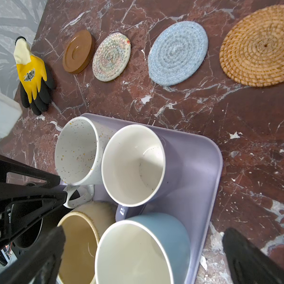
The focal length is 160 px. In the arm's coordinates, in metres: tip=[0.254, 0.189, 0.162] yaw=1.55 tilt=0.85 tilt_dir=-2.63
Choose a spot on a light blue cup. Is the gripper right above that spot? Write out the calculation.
Light blue cup: at (141, 251)
Where the gripper would land: (194, 205)
Gap right in the picture ≈ -0.063 m
Gap up in the picture ≈ -0.052 m
Picture right, in the arm's axes = (cos(yaw), sin(yaw)) = (cos(1.55), sin(1.55)) = (0.021, 1.000)
Picture up, in the arm's axes = (-sin(yaw), cos(yaw)) = (-1.000, 0.021)
Move = gap right × picture right + gap up × picture up = -0.063 × (0.021, 1.000) + (-0.052) × (-1.000, 0.021) = (0.051, -0.064) m
Target = tip + move = (0.254, 0.189) + (0.051, -0.064) = (0.305, 0.125) m
Distance to move = √(0.051² + (-0.064)²) = 0.082 m
Lined up (within 0.02 m)? 0.082 ≥ 0.02, so no
